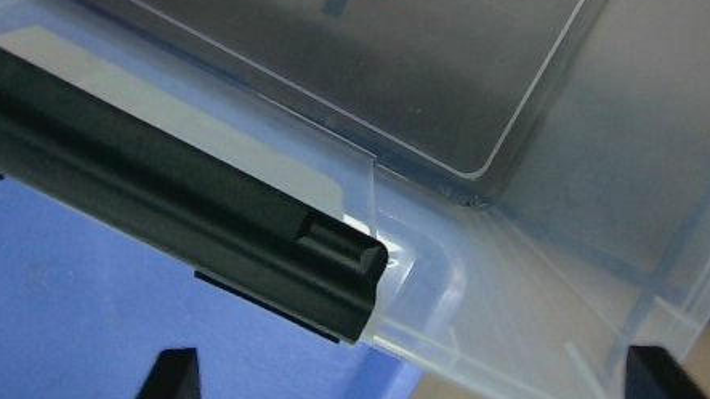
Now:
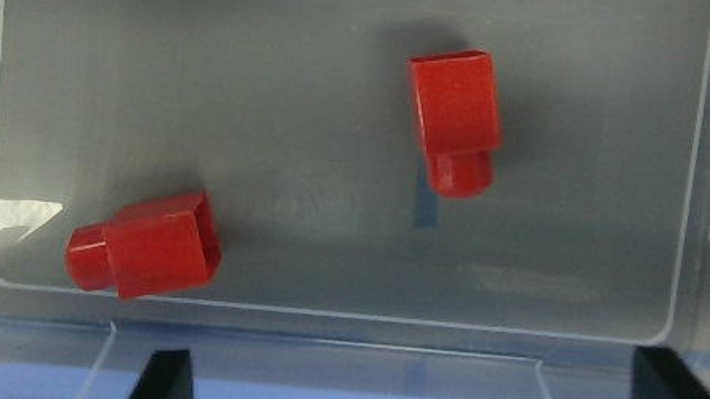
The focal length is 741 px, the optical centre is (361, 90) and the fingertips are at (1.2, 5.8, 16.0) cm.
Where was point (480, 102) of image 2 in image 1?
out of view
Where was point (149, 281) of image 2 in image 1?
out of view
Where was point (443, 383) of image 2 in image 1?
[296, 135]
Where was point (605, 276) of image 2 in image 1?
[452, 108]
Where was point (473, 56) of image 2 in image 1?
out of view
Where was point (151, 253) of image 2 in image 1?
out of view
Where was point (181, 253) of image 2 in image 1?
out of view
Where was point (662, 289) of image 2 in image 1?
[492, 137]
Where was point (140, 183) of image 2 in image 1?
out of view
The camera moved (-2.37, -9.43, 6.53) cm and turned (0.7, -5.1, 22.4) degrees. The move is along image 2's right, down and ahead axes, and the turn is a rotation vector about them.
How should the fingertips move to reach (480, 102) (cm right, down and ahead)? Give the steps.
Match in image 1: out of view, so can't triangulate
Depth by eye ≈ 28.7 cm
Right of the camera = (x - centre x) · depth / focal length = (480 - 361) · 28.7 / 741 = 4.6 cm
Down from the camera = (y - centre y) · depth / focal length = (102 - 90) · 28.7 / 741 = 0.5 cm
From the fingertips = (right, down, depth) - fingertips = (4.6, 0.5, 28.7) - (1.2, 5.8, 16.0) = (3.4, -5.3, 12.7) cm
Between the fingers? no
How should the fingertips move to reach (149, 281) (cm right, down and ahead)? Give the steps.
Match in image 1: out of view, so can't triangulate
Depth by eye ≈ 29.3 cm
Right of the camera = (x - centre x) · depth / focal length = (149 - 361) · 29.3 / 741 = -8.4 cm
Down from the camera = (y - centre y) · depth / focal length = (281 - 90) · 29.3 / 741 = 7.6 cm
From the fingertips = (right, down, depth) - fingertips = (-8.4, 7.6, 29.3) - (1.2, 5.8, 16.0) = (-9.6, 1.8, 13.3) cm
Between the fingers? no
